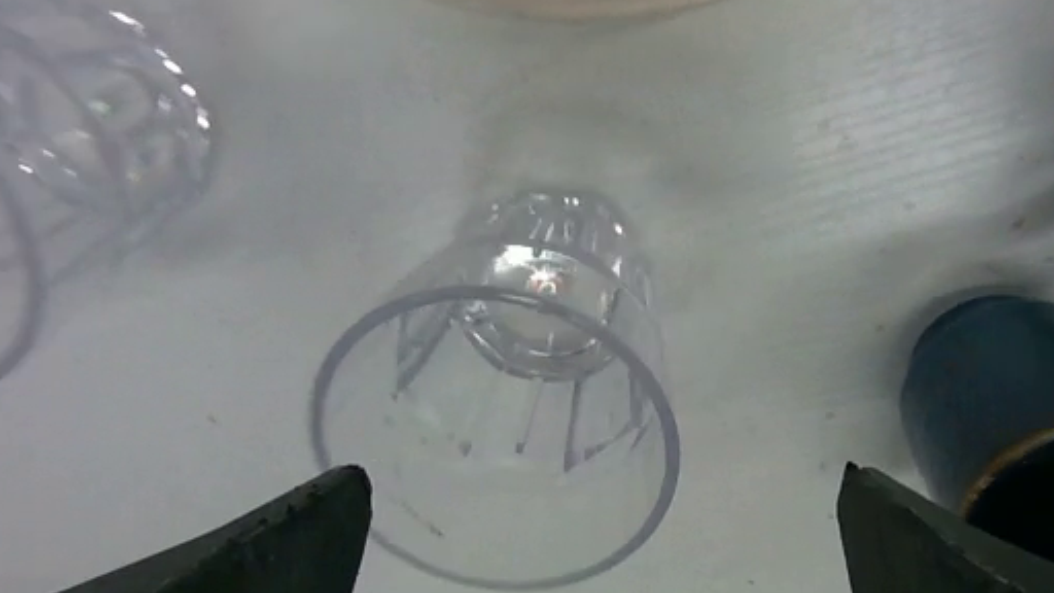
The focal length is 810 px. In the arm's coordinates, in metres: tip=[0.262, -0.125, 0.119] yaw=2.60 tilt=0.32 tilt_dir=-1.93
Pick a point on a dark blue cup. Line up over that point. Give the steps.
Dark blue cup: pixel (1036, 435)
Spot straight below the gripper: (632, 276)
Gap right in the picture ≈ 0.096 m
Gap up in the picture ≈ -0.003 m
Picture right, in the arm's axes = (cos(yaw), sin(yaw)) = (cos(2.60), sin(2.60)) = (-0.857, 0.516)
Picture up, in the arm's axes = (-sin(yaw), cos(yaw)) = (-0.516, -0.857)
Move = gap right · picture right + gap up · picture up = 0.096 · (-0.857, 0.516) + (-0.003) · (-0.516, -0.857) = (-0.081, 0.052) m
New position = tip + move = (0.262, -0.125) + (-0.081, 0.052) = (0.181, -0.073) m
Length of the move = √((-0.081)² + 0.052²) = 0.096 m
Lined up to begin with (within 0.02 m)? 0.096 ≥ 0.02, so no
